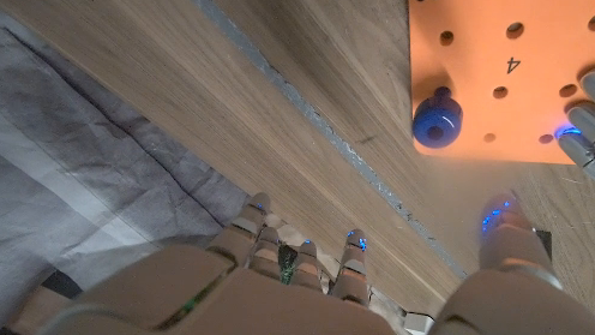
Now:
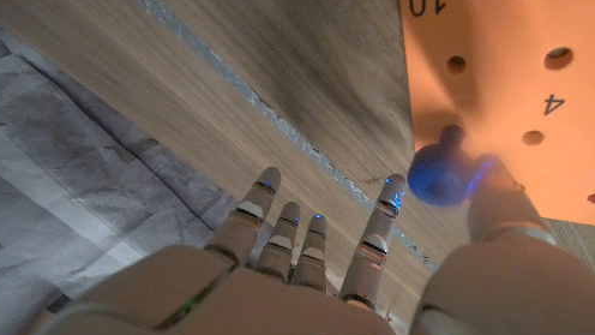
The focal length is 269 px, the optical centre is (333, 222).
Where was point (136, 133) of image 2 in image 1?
[126, 111]
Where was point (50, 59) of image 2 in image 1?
[38, 32]
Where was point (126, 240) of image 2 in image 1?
[120, 216]
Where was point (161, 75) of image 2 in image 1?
[169, 45]
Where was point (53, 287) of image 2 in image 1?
[46, 263]
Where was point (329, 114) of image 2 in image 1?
[334, 77]
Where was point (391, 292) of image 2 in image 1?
[375, 262]
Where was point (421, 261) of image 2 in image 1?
[405, 219]
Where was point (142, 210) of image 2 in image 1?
[135, 187]
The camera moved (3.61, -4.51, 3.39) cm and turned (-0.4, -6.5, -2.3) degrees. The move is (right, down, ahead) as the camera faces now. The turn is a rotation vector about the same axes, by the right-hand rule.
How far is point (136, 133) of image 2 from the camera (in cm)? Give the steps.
In image 1: (126, 111)
Lens distortion: small, but non-square pixels can throw off triangulation
Depth ≈ 38.9 cm
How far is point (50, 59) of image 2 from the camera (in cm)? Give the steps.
In image 1: (38, 32)
Lens distortion: small, but non-square pixels can throw off triangulation
Depth ≈ 32.9 cm
